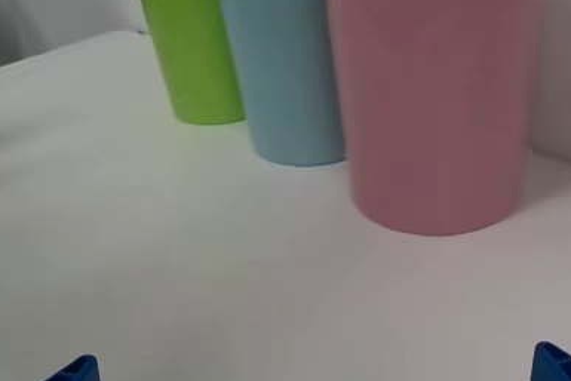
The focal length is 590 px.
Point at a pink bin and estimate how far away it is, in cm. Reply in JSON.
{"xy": [433, 40], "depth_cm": 38.0}
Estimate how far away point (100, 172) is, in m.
0.626
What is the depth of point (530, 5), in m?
0.391
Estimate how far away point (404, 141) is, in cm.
42.7
